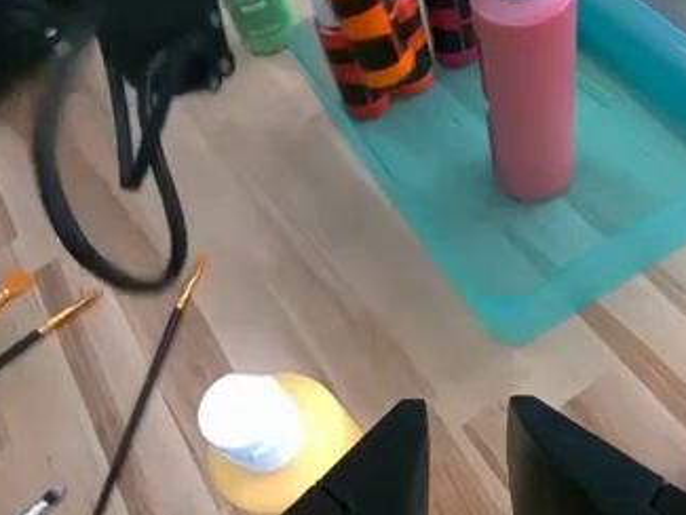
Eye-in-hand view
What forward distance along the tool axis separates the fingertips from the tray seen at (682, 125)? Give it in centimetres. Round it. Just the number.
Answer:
33
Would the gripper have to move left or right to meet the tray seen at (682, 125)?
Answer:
right
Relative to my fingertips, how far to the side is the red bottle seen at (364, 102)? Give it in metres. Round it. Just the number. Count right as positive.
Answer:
-0.05
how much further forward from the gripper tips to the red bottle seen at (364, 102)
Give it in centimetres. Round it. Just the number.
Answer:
39
